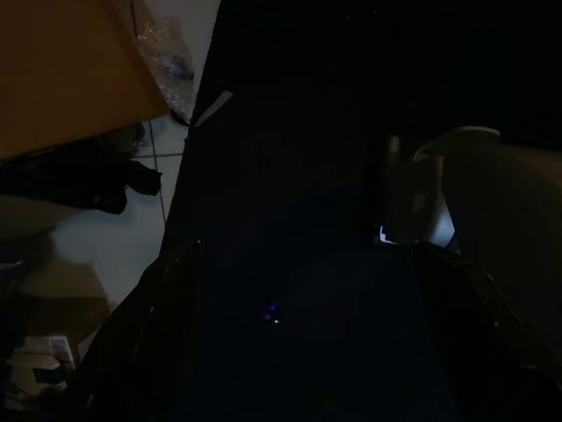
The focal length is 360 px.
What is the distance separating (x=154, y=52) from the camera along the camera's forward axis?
20.81 inches

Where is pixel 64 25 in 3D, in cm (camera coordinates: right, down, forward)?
(-25.0, -21.0, 40.3)

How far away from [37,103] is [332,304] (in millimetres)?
519

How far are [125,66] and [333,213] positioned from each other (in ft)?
1.228

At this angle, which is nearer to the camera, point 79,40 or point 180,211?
point 79,40

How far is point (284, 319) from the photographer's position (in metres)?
0.654

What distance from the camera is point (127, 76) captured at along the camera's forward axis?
45.5 cm

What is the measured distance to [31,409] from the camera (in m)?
0.580

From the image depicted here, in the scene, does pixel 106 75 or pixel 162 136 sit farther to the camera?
pixel 162 136

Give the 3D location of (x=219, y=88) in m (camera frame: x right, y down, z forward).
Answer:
(-0.104, -0.198, 0.580)

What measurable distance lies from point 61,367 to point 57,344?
1.45 inches

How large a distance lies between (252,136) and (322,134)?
0.115 metres

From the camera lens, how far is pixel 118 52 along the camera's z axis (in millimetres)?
453

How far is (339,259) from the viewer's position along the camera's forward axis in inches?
24.47

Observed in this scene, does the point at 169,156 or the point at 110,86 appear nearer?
the point at 110,86

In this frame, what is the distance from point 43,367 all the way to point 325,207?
0.519m

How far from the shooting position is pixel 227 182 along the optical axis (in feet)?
2.002

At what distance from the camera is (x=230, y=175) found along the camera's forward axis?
60.7 cm

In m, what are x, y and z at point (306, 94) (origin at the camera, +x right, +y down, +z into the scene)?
(0.037, -0.186, 0.575)

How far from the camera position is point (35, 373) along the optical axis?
56.6 cm

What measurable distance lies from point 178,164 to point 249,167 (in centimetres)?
11.9
